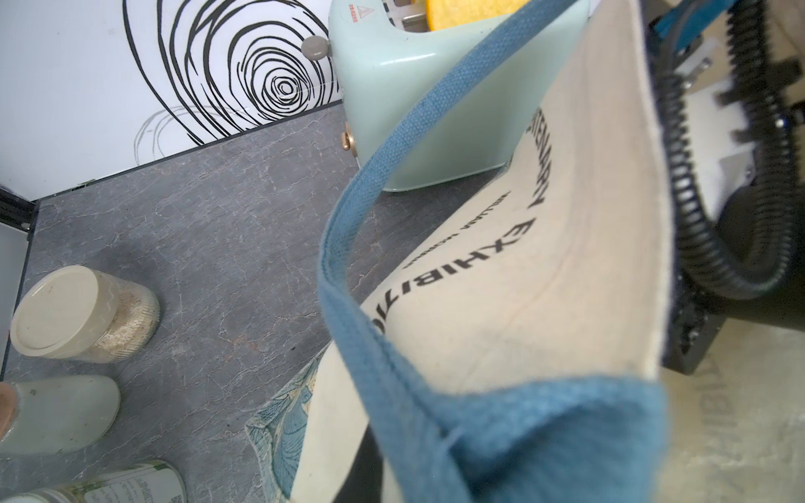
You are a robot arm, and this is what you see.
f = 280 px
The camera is 30.4 centimetres above the countertop.
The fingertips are 19.7 centimetres off the countertop.
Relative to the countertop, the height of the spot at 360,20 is 16.5 centimetres.
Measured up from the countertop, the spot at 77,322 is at 7.3 centimetres.
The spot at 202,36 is 10.0 centimetres above the countertop.
